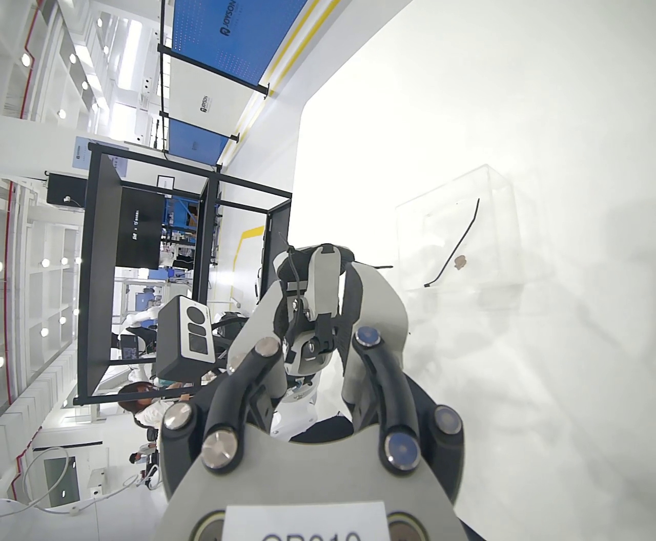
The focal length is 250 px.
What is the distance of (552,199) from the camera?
17.9 centimetres

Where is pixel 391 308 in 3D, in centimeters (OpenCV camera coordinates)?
(2.8, 1.4, 9.7)

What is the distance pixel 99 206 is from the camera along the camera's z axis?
69.3cm

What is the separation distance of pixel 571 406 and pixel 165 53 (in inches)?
158.37

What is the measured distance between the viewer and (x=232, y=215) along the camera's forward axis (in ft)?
12.706

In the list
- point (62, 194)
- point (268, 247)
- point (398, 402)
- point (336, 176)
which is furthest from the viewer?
point (62, 194)

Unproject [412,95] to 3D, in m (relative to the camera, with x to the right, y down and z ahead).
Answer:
(0.126, -0.237, 0.312)

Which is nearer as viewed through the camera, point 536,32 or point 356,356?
point 356,356

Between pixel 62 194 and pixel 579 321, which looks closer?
pixel 579 321

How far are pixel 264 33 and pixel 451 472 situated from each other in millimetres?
3468

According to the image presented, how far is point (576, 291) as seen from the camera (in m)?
0.165

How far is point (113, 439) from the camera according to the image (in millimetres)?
3226

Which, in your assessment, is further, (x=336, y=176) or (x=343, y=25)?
(x=343, y=25)

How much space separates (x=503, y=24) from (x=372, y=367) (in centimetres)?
35.3

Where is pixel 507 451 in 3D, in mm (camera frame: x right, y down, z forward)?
(155, 144, 192)

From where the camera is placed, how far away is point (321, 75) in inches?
77.92

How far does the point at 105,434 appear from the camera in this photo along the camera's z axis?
10.543 ft

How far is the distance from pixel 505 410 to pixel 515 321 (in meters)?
0.073

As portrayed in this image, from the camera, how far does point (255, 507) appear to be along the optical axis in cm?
4.9

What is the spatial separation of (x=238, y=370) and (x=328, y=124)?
538 millimetres

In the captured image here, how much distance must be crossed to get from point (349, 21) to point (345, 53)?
293 millimetres

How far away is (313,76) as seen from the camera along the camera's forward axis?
2.094m

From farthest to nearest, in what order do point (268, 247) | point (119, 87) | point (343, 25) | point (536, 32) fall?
point (119, 87) > point (343, 25) > point (268, 247) > point (536, 32)
